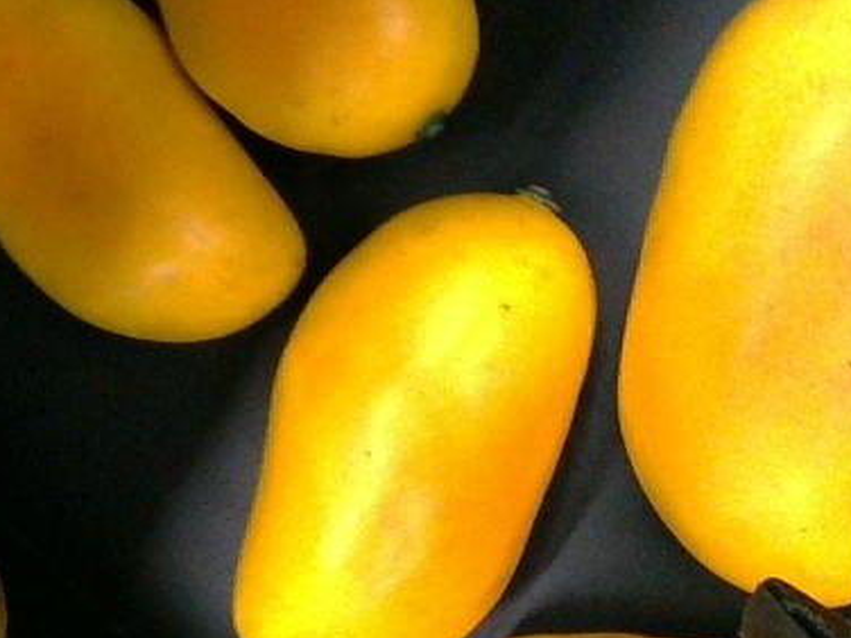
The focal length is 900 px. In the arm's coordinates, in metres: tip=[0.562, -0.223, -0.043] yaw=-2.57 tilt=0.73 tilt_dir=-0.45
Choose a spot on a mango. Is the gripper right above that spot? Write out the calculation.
Mango: at (417, 435)
Going straight down, the gripper lands at: (553, 542)
Error right in the image ≈ -0.019 m
Error up in the image ≈ 0.023 m
Image right, in the arm's axes = (cos(yaw), sin(yaw)) = (cos(-2.57), sin(-2.57)) = (-0.841, -0.541)
Image up, in the arm's axes = (-sin(yaw), cos(yaw)) = (0.541, -0.841)
Move = error right · image right + error up · image up = -0.019 · (-0.841, -0.541) + 0.023 · (0.541, -0.841) = (0.028, -0.009) m
Target = tip + move = (0.562, -0.223) + (0.028, -0.009) = (0.590, -0.232) m
Length of the move = √(0.028² + (-0.009)²) = 0.029 m
Lined up (within 0.02 m)? 0.029 ≥ 0.02, so no
